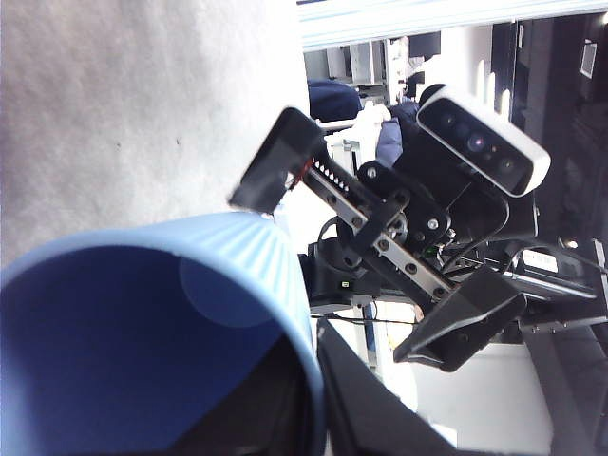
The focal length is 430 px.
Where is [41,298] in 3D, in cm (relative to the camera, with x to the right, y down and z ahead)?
(-6.3, 1.7, 10.2)

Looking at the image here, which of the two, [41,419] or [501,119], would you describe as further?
[501,119]

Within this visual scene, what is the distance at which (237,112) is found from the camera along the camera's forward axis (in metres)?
0.511

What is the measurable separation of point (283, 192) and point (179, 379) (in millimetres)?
134

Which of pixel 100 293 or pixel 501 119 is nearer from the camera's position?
pixel 100 293

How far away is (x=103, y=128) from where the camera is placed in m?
0.289

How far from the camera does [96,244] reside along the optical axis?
3.04 inches

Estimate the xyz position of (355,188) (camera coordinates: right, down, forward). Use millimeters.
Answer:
(27, -24, 264)

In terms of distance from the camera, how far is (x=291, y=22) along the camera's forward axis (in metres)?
0.757

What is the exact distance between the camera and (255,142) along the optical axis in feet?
1.853

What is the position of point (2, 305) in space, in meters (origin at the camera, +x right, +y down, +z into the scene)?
(-0.063, 0.016, 0.088)

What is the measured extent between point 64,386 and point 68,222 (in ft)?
0.566

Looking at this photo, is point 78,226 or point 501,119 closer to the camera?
point 501,119

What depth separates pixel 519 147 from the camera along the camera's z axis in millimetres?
217

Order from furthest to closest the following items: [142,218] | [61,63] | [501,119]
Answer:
1. [142,218]
2. [61,63]
3. [501,119]

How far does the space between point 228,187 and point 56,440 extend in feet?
1.274

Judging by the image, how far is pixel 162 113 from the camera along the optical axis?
0.359 metres

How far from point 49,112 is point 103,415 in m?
0.196

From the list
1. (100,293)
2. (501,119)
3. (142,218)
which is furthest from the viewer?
(142,218)

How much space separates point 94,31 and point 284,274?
25.9 centimetres

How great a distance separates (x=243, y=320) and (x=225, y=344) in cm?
1.6

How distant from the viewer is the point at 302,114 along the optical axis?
0.784 ft

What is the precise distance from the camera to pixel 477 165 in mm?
230
